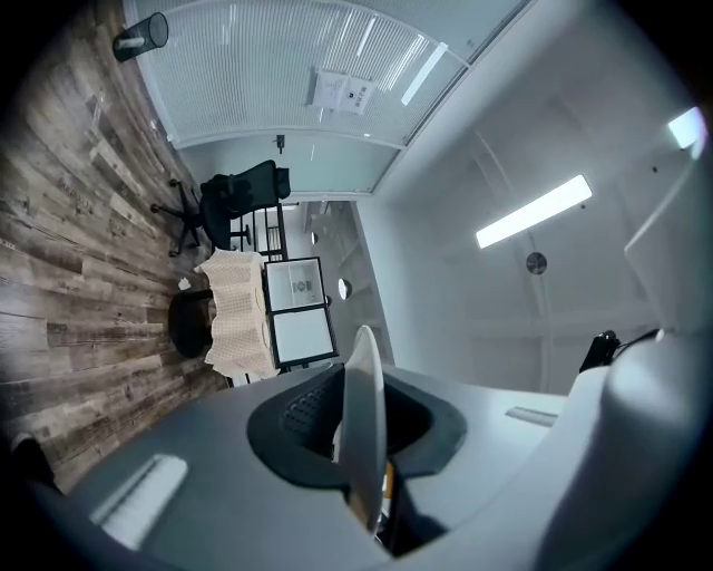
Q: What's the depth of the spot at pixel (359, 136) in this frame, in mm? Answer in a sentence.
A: Seen from the camera, the spot at pixel (359, 136) lies at a depth of 1371mm.
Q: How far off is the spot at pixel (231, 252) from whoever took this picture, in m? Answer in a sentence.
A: From the lens, the spot at pixel (231, 252) is about 1.03m away.
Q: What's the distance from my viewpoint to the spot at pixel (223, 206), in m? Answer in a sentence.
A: The camera sees the spot at pixel (223, 206) at a depth of 1.27m.
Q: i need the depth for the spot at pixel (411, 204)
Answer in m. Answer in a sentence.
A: The camera is separated from the spot at pixel (411, 204) by 2.86m.
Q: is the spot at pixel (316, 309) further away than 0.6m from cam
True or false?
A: True
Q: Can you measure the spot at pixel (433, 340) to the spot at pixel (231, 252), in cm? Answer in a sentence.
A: distance from the spot at pixel (433, 340) to the spot at pixel (231, 252) is roughly 291cm
